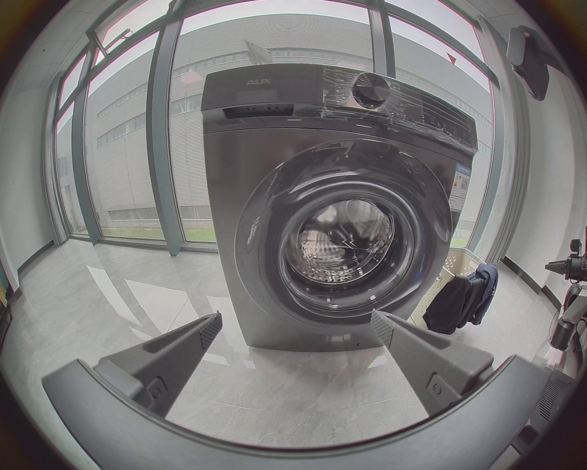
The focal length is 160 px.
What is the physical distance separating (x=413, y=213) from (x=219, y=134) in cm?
38.6

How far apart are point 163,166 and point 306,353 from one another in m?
1.398

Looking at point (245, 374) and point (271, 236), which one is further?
point (245, 374)

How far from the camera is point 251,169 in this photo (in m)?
0.263

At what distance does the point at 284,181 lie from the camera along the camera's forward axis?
242mm

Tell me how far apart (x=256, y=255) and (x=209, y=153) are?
21.3 centimetres

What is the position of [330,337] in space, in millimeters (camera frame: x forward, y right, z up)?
(481, 130, -352)

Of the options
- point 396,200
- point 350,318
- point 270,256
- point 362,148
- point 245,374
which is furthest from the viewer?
point 245,374

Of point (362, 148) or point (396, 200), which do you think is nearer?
point (362, 148)

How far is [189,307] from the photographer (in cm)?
69.2

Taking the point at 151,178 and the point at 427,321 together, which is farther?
the point at 151,178

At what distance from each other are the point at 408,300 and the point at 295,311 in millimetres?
300

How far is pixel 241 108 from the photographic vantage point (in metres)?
0.211

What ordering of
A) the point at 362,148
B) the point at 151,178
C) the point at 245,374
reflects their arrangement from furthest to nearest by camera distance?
1. the point at 151,178
2. the point at 245,374
3. the point at 362,148

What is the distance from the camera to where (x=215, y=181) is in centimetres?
27.6

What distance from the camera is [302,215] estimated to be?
29.3cm

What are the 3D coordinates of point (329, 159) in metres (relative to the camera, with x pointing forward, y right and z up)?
(0.227, 0.056, 0.116)

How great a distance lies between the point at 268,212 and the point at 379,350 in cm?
71.0

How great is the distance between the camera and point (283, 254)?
337 mm

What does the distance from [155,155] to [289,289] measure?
119.2 centimetres

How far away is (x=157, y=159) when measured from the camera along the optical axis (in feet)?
2.649

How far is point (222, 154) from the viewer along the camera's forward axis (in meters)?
0.252

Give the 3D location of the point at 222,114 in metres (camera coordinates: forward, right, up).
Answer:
(0.218, -0.120, 0.206)
